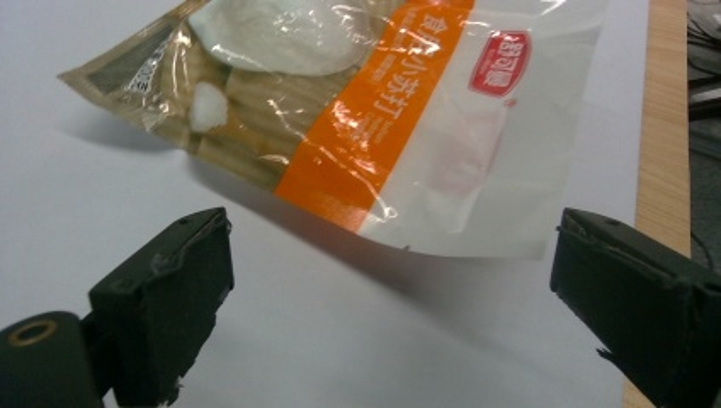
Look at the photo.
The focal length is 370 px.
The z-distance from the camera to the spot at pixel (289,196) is 140 millimetres.
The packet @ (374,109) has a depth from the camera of 162 millimetres.
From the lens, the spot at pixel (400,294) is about 144 millimetres away.
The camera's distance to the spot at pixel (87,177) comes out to 162 millimetres.
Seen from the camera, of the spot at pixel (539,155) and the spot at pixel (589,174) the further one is the spot at pixel (589,174).
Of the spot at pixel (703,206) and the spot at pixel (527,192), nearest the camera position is the spot at pixel (527,192).
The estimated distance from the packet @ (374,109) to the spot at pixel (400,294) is 79 millimetres.
